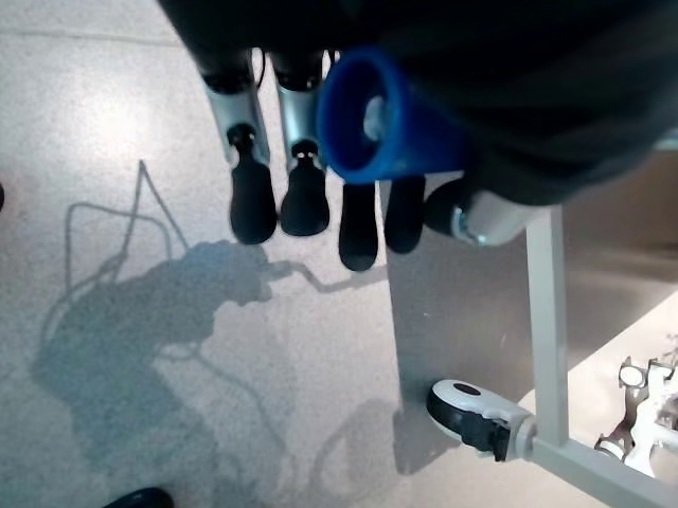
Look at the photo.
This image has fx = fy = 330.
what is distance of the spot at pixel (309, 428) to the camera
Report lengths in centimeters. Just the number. 47.2
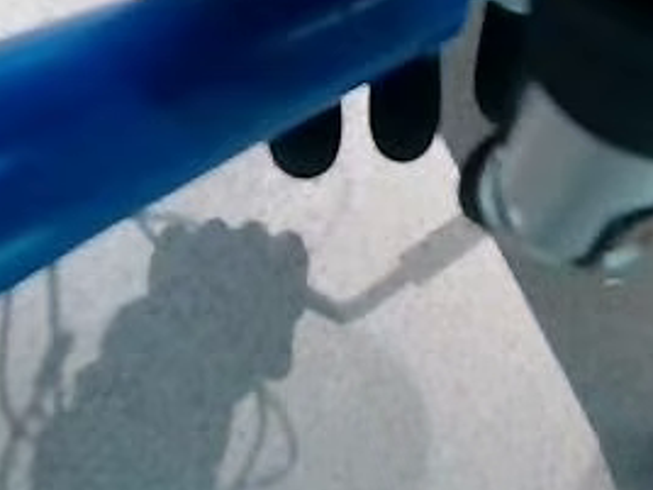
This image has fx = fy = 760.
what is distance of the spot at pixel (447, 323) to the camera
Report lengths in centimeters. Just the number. 48.7
